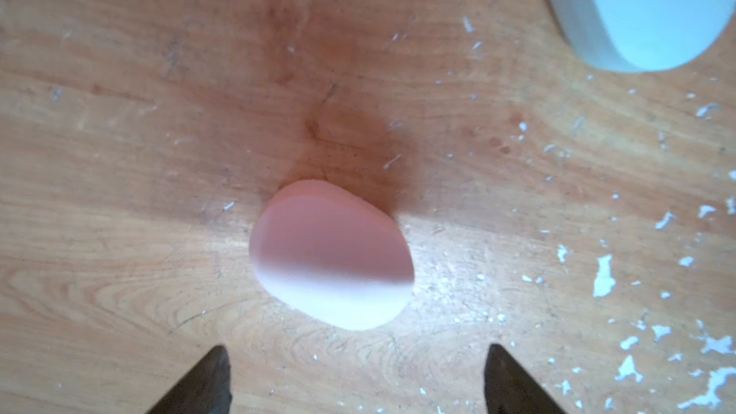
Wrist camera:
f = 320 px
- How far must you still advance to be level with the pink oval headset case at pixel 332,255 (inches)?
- Approx. 0.9 inches.
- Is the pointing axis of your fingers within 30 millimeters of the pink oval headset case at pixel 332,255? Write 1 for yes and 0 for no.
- 1
